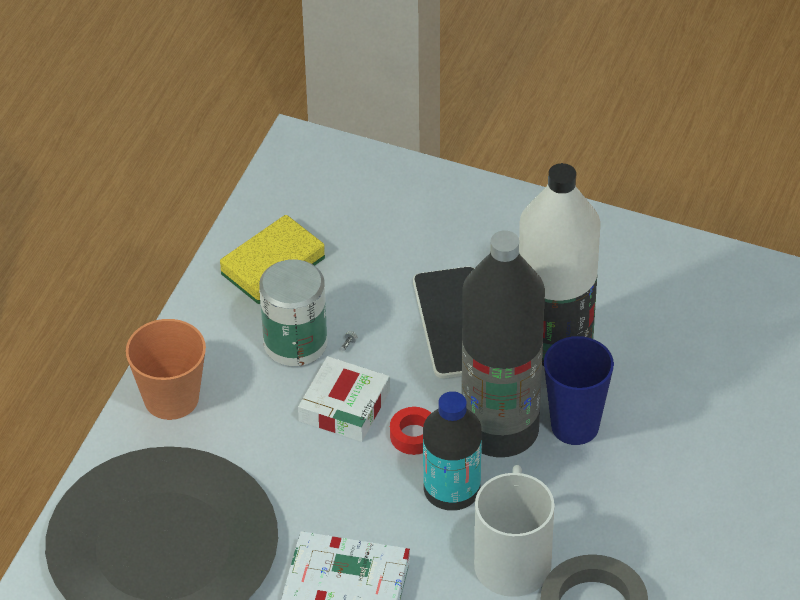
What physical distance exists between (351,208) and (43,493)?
39.87 inches

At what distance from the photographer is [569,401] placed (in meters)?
3.05

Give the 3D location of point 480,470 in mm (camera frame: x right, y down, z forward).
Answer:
(88, 187, 3051)

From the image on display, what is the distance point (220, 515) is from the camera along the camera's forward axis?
3059mm

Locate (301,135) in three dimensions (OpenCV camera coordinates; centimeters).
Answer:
(-12.2, -20.4, 344.9)

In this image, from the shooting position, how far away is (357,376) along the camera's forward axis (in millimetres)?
3157

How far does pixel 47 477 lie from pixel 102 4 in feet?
3.42

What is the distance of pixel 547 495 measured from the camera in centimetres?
294.9

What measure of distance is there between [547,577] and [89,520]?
507 millimetres

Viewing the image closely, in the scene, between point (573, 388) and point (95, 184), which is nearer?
point (573, 388)

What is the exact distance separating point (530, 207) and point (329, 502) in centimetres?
39.5

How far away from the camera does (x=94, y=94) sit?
4.72m

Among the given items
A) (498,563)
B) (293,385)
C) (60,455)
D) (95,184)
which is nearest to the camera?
(498,563)

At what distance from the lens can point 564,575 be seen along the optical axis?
2976mm

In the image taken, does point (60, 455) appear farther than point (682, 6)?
No

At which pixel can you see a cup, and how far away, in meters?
(577, 387), 3.132 meters

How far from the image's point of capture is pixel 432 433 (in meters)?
2.99

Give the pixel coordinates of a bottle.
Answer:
[503,347]

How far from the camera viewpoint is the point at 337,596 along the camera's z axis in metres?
2.96
